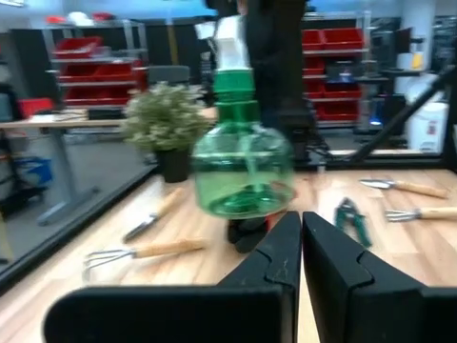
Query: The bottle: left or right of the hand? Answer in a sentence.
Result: Aligning the TCP with the bottle requires a shift to the left.
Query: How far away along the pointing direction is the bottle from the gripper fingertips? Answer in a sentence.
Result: In the gripper's forward direction, the gap from the tips to the bottle measures 12.9 cm.
